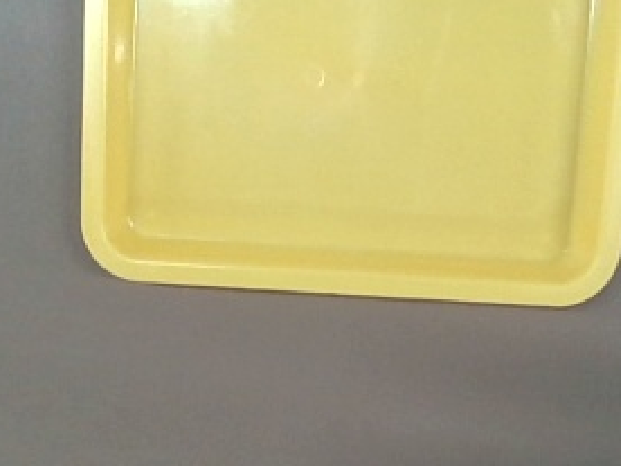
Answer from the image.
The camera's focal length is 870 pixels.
Q: What distance is there between point (552,50) and point (345,57)?
A: 25.3 centimetres B: 13.0 centimetres C: 6.7 centimetres
A: B
Q: How far is point (552,50) from where the picture was taken?
A: 55.1 centimetres B: 17.3 centimetres C: 9.7 centimetres D: 30.9 centimetres
A: A
Q: Report the point-to-point distance between point (82,343) and point (469,104).
A: 15.9 centimetres B: 29.9 centimetres
A: B
Q: Tell me how far it is between point (70,176) and point (291,278).
A: 44.5 centimetres B: 15.9 centimetres C: 26.6 centimetres
A: B
Q: Depth of point (345,57) from the viewer?
A: 7.5 centimetres B: 28.4 centimetres C: 55.4 centimetres D: 14.6 centimetres
A: C
